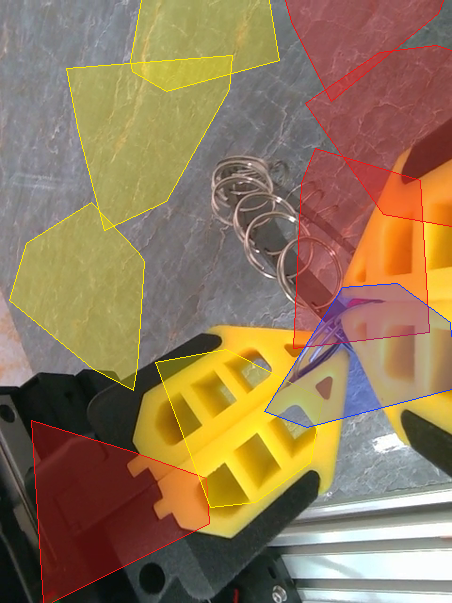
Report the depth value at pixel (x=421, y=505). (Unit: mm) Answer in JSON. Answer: {"value_mm": 258}
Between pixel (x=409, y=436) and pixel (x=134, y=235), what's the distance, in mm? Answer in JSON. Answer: {"value_mm": 366}
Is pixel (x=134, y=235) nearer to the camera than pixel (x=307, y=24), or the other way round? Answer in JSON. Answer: {"value": "pixel (x=307, y=24)"}
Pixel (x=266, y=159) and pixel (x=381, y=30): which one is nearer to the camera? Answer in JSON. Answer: {"value": "pixel (x=381, y=30)"}
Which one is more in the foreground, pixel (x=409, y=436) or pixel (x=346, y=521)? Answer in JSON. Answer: {"value": "pixel (x=409, y=436)"}
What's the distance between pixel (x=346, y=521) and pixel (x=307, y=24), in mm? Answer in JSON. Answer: {"value_mm": 375}
